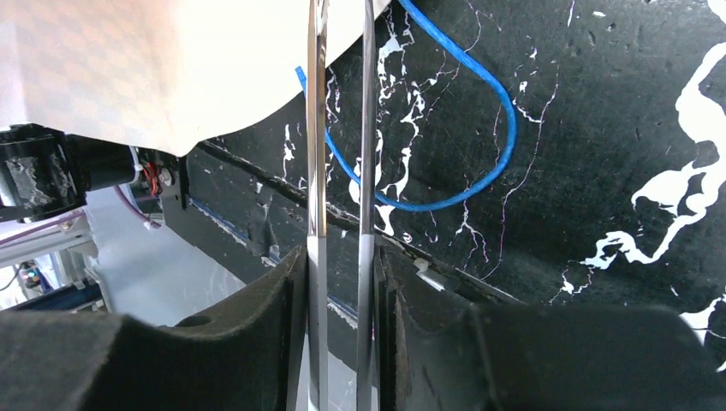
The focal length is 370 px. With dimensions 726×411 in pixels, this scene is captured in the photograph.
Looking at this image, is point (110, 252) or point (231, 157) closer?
point (231, 157)

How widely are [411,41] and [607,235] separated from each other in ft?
0.426

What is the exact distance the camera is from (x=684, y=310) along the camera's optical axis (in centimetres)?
15.1

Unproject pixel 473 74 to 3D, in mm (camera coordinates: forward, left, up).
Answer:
(175, -52, 64)

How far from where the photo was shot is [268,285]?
3.84 inches

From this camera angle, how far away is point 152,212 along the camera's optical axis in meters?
0.461

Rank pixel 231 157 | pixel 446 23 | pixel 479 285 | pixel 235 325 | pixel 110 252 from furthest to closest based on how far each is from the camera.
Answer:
pixel 110 252 > pixel 231 157 > pixel 479 285 > pixel 446 23 > pixel 235 325

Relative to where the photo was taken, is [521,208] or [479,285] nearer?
[521,208]

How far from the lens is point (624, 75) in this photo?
5.53 inches

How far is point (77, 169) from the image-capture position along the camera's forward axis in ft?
1.191

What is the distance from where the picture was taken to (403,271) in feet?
0.357

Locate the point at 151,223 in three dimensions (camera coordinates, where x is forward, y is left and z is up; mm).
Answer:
(474, 272, -18)

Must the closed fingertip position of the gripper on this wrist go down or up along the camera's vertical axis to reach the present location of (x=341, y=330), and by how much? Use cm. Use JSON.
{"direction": "down", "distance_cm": 7.9}

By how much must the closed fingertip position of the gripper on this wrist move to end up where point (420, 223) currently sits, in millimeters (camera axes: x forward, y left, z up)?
(70, -42, 9)

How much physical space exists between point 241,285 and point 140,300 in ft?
1.129

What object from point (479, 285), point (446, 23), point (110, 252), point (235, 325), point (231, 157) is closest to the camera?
point (235, 325)

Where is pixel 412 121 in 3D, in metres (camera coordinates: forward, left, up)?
(0.202, -0.026, 0.048)

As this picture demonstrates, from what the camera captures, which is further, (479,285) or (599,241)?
(479,285)

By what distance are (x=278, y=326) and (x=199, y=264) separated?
0.374 meters

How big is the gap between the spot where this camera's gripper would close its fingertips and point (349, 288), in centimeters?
13.2

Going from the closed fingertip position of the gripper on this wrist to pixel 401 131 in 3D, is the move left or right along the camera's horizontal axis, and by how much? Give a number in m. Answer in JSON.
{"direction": "right", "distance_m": 0.029}

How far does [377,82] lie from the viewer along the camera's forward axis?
20.7cm

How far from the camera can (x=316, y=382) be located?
0.411ft

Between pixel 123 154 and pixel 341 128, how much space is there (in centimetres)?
29.3

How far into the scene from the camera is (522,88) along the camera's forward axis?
164 millimetres

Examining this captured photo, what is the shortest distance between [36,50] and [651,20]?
305mm

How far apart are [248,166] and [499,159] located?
21.1 centimetres
